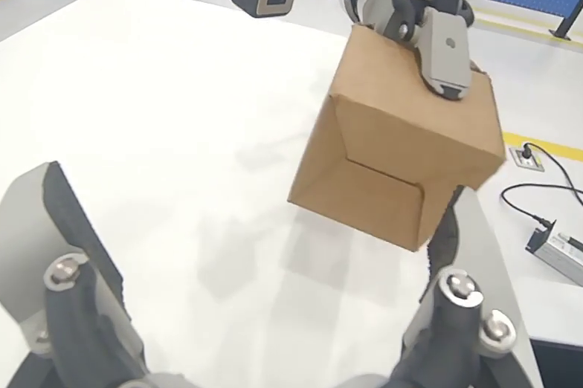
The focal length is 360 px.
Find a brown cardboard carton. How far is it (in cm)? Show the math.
Location: (390, 150)
Edge pixels: (319, 112), (488, 177)
Size in the image = √((488 - 319)² + (177 - 112)²) = 181 px
Real size ≈ 7.9 cm
Distance from the camera = focal length × real size / size in the image = 360 × 7.9 / 181 = 15.7 cm
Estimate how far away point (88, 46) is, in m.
0.460
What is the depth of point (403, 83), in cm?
17.0
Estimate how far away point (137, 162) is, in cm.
32.6
